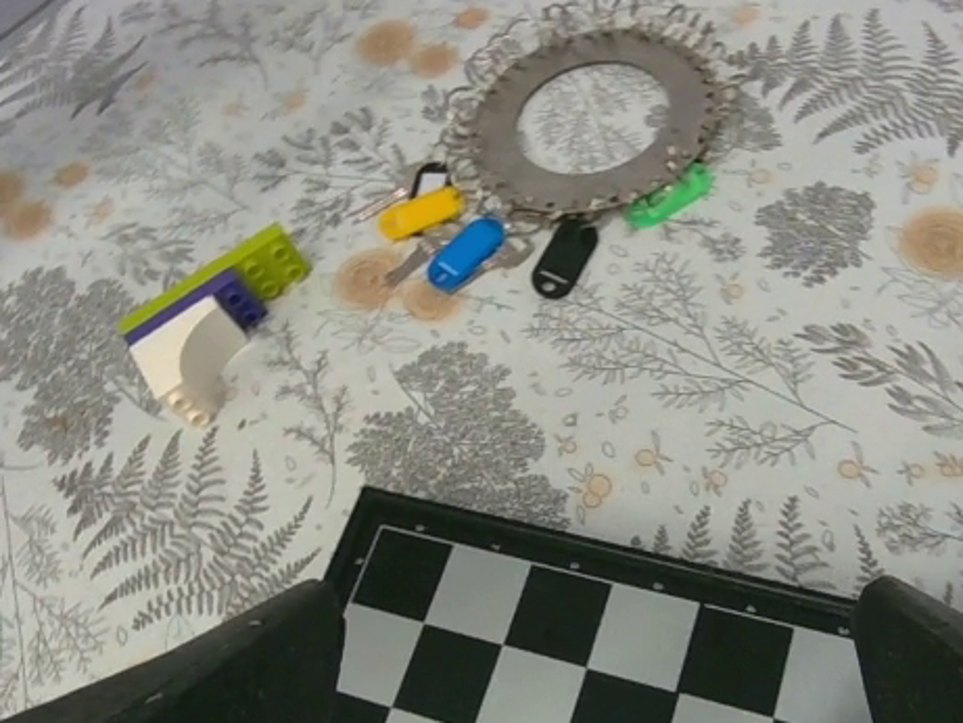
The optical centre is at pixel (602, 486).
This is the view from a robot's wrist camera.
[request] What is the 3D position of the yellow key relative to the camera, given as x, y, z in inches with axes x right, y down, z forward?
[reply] (-3.6, -5.8, 19.0)
